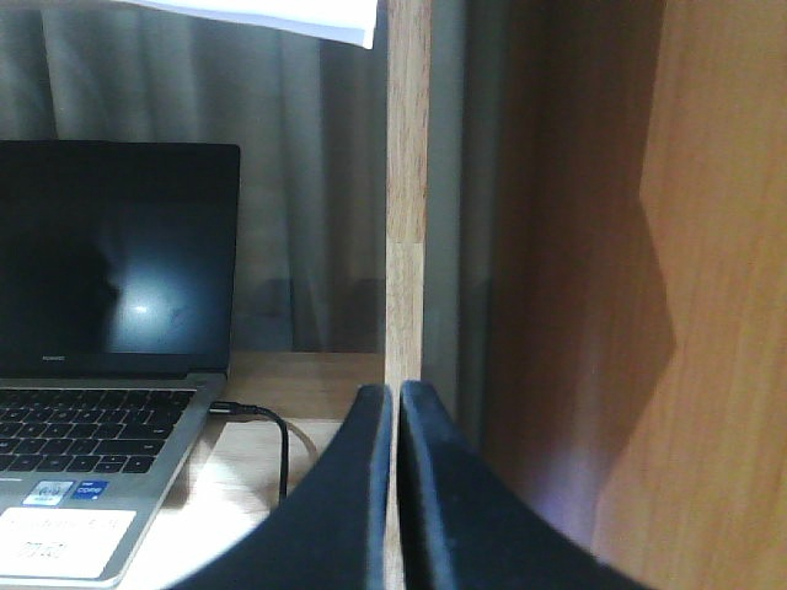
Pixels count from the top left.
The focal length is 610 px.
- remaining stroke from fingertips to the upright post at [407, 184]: 6.6 in
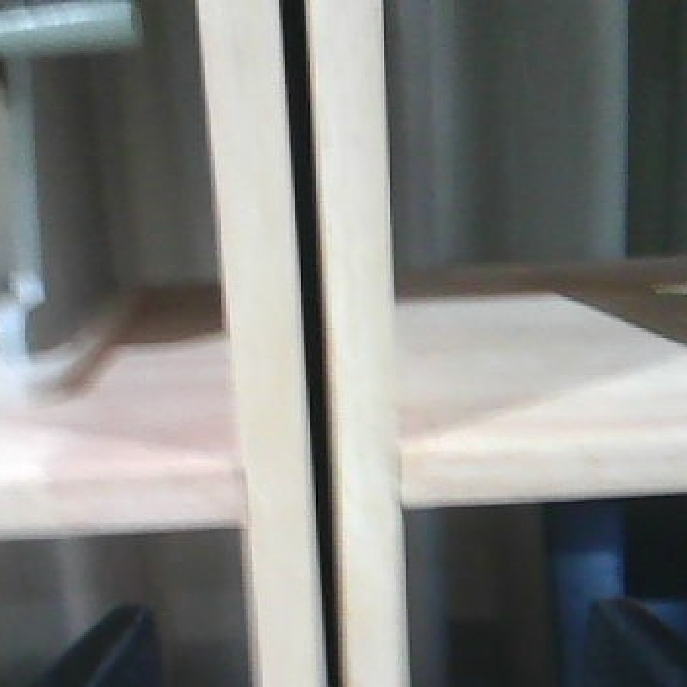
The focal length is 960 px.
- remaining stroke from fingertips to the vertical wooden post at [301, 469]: 5.1 in
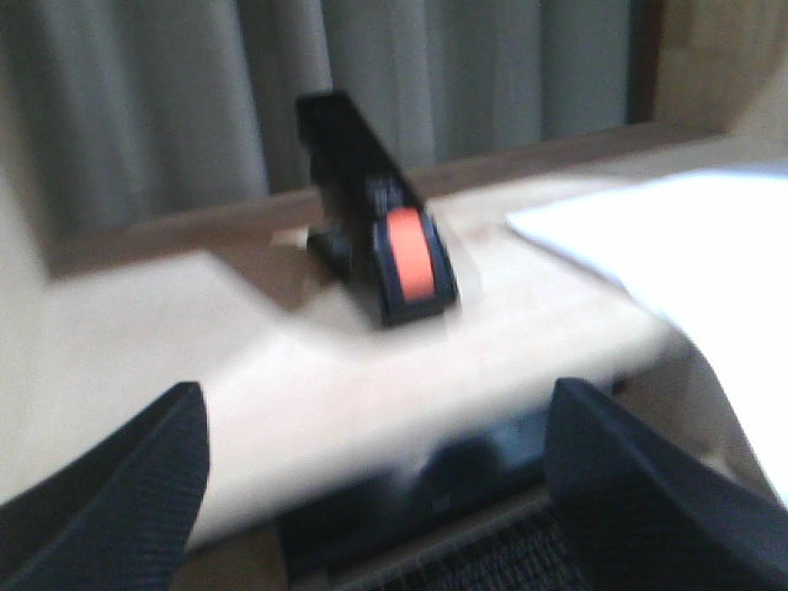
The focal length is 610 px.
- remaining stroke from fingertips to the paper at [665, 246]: 8.7 in
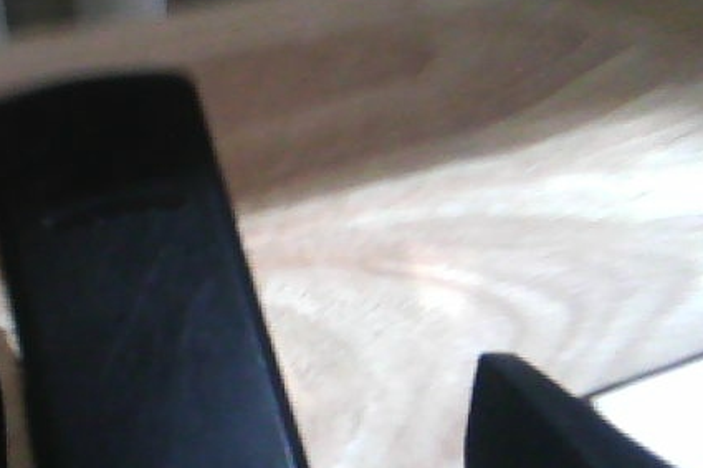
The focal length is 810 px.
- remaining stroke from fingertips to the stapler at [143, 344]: 0.4 in
